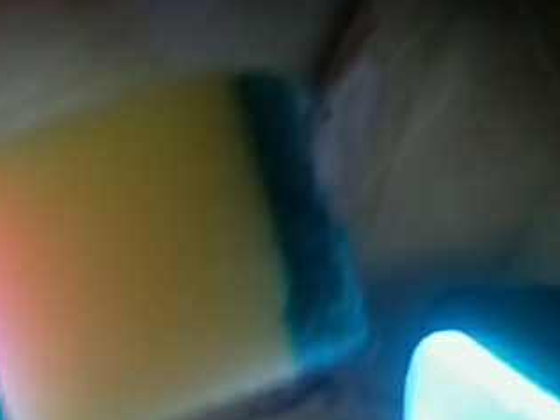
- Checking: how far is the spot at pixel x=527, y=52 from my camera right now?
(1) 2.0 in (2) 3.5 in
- (2) 3.5 in
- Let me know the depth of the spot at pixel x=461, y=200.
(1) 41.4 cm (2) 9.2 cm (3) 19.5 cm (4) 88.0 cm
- (2) 9.2 cm
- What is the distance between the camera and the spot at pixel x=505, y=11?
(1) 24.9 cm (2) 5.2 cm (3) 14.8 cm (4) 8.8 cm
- (4) 8.8 cm
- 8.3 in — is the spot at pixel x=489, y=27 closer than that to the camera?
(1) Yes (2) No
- (1) Yes
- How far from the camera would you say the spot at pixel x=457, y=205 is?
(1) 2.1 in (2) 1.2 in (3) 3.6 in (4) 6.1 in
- (3) 3.6 in
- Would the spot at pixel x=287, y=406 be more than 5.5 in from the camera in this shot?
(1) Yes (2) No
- (2) No
